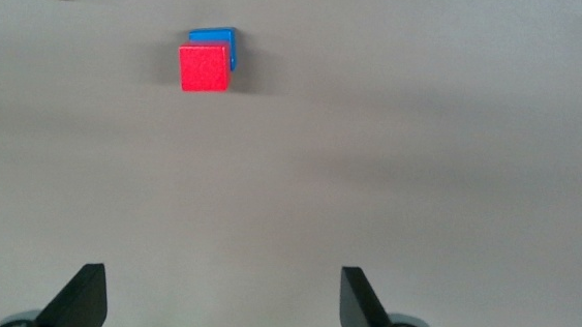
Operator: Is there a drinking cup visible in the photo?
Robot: No, there is no drinking cup visible in the photo.
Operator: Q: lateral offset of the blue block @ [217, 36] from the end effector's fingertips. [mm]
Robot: left by 28
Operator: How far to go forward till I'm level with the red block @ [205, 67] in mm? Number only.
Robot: 275
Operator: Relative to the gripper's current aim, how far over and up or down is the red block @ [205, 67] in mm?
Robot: left by 38 and up by 96
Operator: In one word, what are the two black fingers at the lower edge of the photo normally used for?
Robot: Gripping
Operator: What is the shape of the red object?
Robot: A cube-like block
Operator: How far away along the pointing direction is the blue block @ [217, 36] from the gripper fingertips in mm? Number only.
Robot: 319
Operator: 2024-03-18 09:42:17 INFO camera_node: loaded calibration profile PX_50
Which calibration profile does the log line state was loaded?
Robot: The log line states that calibration profile PX_50 was loaded.
